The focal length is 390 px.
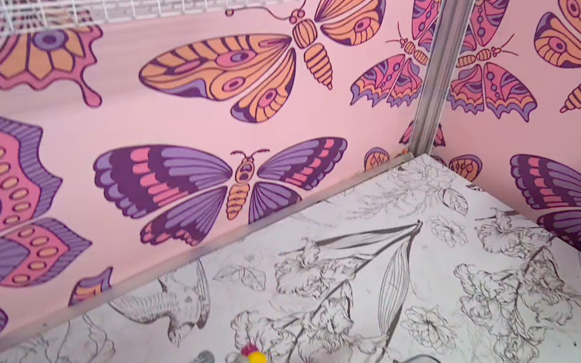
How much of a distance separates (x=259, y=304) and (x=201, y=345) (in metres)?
0.076

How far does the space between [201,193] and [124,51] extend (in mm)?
190

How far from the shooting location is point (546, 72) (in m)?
0.560

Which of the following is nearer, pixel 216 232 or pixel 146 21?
pixel 146 21

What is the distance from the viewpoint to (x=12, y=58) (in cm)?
35.0

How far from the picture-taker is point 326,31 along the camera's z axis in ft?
1.727

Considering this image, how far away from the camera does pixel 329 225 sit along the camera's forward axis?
0.578 metres

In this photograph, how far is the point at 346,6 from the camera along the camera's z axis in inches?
20.72

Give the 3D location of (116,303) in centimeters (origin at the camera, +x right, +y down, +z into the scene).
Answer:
(-19.7, 13.2, 46.4)

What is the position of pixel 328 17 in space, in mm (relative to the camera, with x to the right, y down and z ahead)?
(52, -201, 517)

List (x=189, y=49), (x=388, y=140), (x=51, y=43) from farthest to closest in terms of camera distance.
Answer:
(x=388, y=140) → (x=189, y=49) → (x=51, y=43)

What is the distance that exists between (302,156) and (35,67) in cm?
34.6

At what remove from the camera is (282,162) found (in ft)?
1.927

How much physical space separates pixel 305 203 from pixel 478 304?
29.1 cm

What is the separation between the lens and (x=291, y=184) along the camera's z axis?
619 millimetres

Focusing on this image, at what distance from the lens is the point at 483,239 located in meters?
0.565

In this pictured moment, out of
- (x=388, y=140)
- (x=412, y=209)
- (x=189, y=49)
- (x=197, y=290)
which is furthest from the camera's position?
(x=388, y=140)

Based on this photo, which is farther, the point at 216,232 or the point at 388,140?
the point at 388,140

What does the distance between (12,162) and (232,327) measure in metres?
0.260

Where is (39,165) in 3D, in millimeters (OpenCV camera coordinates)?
(-237, -14, 399)

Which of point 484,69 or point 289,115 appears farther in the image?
point 484,69

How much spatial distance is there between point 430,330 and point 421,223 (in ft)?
0.597

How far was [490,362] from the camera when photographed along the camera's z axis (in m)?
0.414
